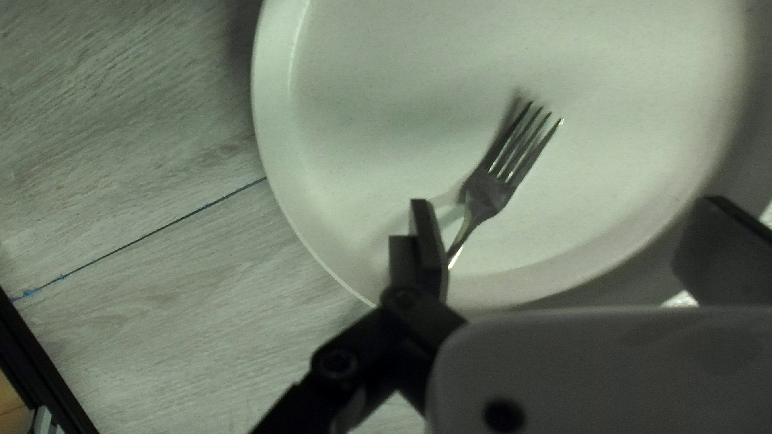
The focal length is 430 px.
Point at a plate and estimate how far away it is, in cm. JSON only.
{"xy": [390, 78], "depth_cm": 22.9}
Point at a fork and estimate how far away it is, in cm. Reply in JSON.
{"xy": [494, 180], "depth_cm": 23.3}
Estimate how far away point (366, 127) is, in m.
0.239
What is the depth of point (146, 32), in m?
0.251
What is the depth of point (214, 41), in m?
0.244
